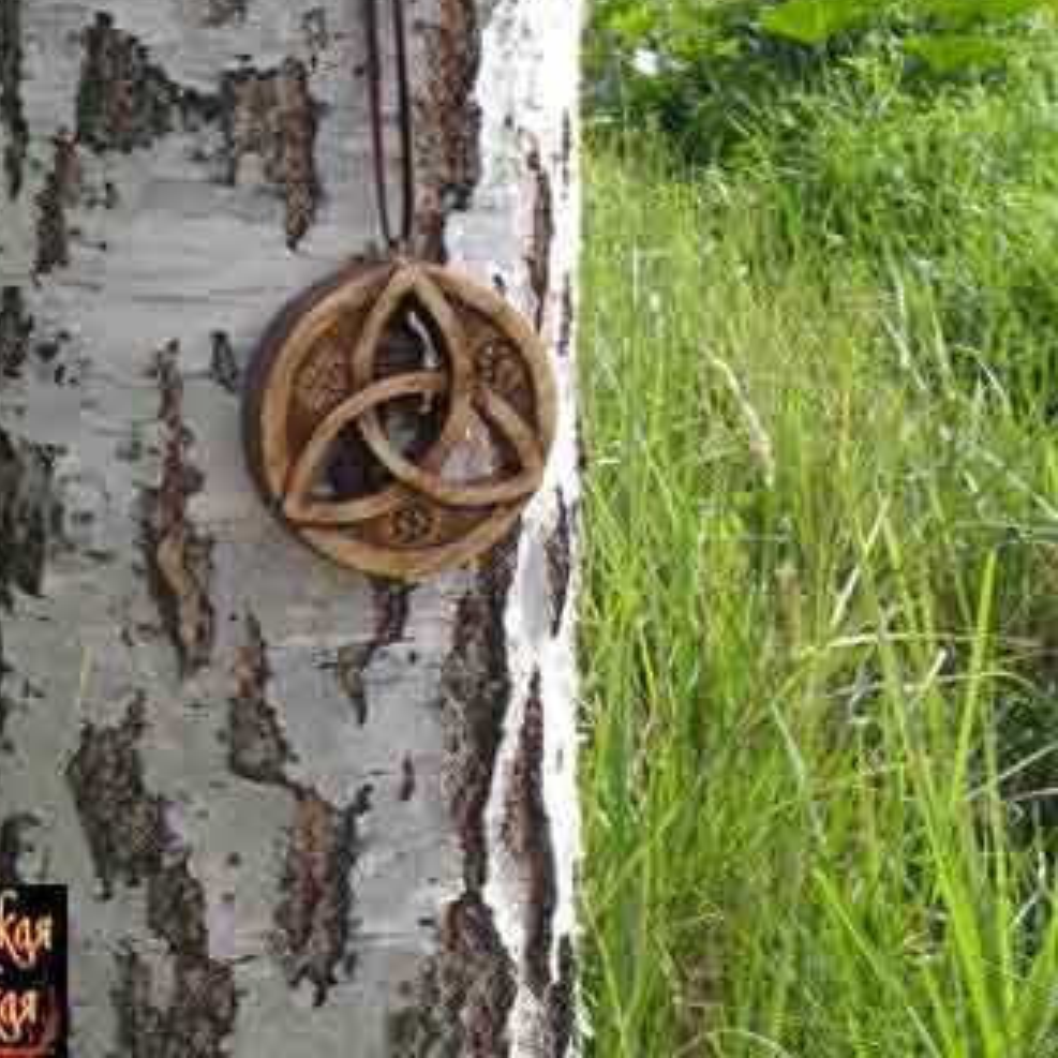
The round wooden pendant — how wide is it in reality? A rough figure will do. Answer: Maybe 80 millimetres.
Give the depth of the round wooden pendant relative to the camera. A rough figure will do. Answer: Maybe 721 millimetres.
